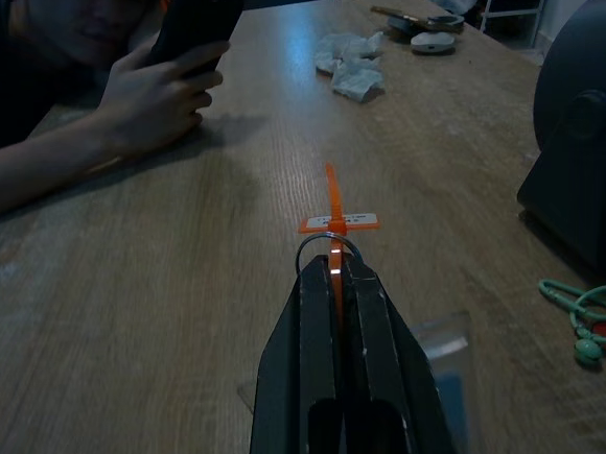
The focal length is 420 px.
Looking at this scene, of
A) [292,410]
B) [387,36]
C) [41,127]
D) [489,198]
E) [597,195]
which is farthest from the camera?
[387,36]

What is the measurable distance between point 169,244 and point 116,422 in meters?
0.14

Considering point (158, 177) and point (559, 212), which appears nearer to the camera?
point (559, 212)

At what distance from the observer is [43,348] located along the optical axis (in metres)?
0.27

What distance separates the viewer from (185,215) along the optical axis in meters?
0.37

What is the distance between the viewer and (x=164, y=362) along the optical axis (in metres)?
0.25

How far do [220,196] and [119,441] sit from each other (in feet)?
0.71

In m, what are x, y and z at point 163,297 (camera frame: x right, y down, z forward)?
(-0.098, 0.050, 0.295)

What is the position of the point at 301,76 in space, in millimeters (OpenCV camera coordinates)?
(-2, -213, 591)

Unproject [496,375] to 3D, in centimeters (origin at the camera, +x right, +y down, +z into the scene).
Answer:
(10.4, 8.0, 22.7)

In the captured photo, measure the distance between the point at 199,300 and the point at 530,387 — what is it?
8.07 inches

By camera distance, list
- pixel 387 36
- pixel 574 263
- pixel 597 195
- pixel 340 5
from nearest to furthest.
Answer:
pixel 597 195
pixel 574 263
pixel 387 36
pixel 340 5

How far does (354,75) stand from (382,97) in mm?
57

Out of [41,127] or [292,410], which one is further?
[41,127]

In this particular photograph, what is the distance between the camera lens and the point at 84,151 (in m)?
0.40

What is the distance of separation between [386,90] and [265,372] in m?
0.51

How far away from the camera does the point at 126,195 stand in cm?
40.1

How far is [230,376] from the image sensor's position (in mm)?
243

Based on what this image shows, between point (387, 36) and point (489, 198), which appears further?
point (387, 36)

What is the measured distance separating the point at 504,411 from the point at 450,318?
5.9 cm

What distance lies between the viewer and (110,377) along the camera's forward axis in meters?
0.25

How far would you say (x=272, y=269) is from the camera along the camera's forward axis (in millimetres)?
305

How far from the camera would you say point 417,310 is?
0.869 ft
